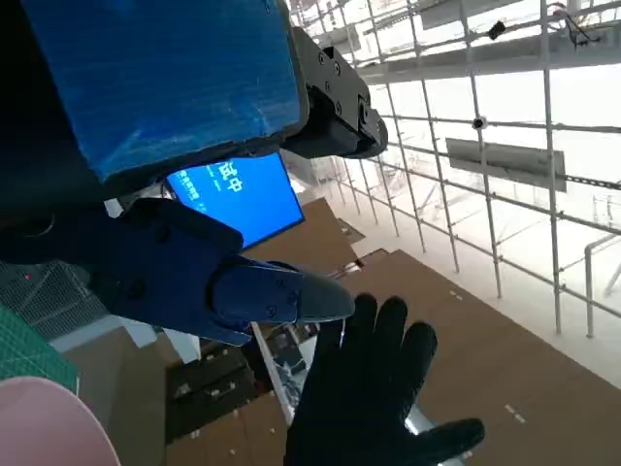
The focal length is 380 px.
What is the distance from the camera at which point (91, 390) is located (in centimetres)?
207.7

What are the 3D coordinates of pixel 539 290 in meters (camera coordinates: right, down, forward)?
(2.076, 0.497, 3.396)

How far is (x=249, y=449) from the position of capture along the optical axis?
251.7 centimetres

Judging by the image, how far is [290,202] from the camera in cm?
128.8

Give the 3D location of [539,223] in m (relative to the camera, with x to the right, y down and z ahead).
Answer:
(2.026, -0.103, 3.317)

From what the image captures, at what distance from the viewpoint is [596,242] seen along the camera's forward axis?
2.876 meters

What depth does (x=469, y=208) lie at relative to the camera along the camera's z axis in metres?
4.034

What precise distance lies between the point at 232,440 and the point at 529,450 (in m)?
1.843

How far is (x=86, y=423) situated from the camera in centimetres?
29.3

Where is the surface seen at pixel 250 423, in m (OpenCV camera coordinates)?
(-0.418, 1.344, 2.703)

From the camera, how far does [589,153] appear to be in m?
2.659

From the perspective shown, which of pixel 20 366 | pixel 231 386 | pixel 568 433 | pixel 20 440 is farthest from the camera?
pixel 231 386

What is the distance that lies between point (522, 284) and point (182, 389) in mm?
3163

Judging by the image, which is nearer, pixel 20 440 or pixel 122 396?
pixel 20 440

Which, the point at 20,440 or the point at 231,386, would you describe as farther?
the point at 231,386

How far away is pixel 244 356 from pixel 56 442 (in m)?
3.233

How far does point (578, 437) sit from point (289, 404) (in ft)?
5.988

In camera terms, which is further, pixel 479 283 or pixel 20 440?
pixel 479 283

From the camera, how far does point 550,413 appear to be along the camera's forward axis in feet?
7.488

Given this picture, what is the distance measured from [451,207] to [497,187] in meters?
0.736

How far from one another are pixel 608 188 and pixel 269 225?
2639 millimetres

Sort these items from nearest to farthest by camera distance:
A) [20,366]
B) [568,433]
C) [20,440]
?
[20,440] → [20,366] → [568,433]

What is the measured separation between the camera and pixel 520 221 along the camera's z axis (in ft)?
11.456
